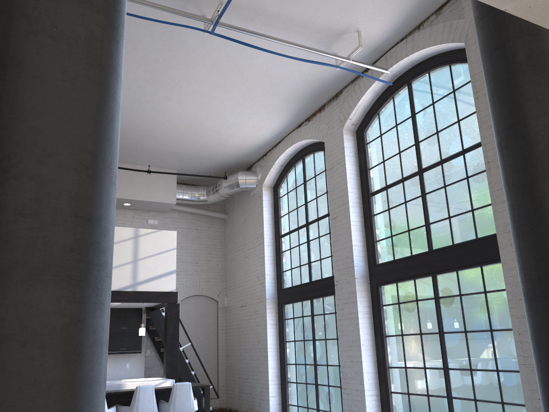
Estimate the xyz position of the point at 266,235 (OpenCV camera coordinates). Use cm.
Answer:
(-16, 46, 999)

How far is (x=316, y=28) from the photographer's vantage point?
6273 mm

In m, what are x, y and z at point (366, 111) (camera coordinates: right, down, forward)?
(1.47, -1.62, 7.53)

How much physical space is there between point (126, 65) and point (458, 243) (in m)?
5.18

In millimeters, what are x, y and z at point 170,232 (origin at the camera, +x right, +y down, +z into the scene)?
(-1892, 338, 8624)

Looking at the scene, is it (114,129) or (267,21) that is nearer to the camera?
(114,129)

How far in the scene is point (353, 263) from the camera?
7.10 m

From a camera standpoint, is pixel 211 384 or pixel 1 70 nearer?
pixel 1 70

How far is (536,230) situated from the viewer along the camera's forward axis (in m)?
3.02

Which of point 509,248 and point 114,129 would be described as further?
point 509,248

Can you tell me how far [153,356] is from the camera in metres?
10.5

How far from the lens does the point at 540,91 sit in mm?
3178

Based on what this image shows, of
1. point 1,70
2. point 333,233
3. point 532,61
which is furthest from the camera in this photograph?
point 333,233

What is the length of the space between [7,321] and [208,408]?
250 inches

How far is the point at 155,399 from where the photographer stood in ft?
23.8

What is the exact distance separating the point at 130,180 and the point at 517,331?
8.27 m

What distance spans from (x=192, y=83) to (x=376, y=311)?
447 centimetres

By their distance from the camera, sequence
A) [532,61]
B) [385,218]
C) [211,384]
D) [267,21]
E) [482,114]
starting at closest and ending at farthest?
1. [532,61]
2. [482,114]
3. [267,21]
4. [385,218]
5. [211,384]

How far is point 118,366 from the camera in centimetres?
980

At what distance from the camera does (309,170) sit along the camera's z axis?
30.0 ft

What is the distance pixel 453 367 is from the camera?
567cm

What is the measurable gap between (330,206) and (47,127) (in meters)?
6.42

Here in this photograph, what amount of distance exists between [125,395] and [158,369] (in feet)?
11.7
